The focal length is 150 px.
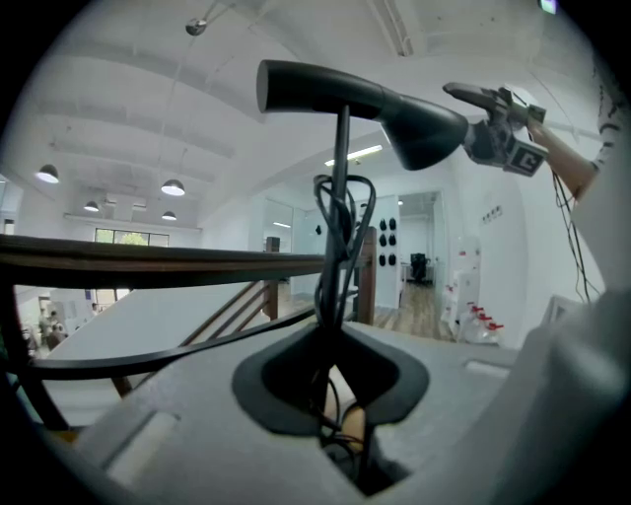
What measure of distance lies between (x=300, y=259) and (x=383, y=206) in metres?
3.09

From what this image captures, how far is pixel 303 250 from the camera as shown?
13.199ft

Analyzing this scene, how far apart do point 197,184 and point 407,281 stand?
812.9 centimetres

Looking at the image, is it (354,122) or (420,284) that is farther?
(420,284)

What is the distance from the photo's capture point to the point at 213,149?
2.75 metres

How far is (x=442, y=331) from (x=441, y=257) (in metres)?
1.85

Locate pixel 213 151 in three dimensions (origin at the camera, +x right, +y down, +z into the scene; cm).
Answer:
(-260.2, -238.1, 276.0)

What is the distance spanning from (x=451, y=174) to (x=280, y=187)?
3.86 metres

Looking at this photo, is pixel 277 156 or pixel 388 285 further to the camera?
pixel 388 285

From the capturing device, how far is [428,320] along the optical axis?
211.6 cm

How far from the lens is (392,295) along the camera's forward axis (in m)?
2.87

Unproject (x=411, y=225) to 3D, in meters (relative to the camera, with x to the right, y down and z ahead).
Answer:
(3.273, -0.868, 4.864)

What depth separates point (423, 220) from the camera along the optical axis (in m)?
4.65

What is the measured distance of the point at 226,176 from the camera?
3313 mm

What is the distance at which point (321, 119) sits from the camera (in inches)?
61.15

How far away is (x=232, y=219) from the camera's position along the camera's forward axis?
3.34 meters
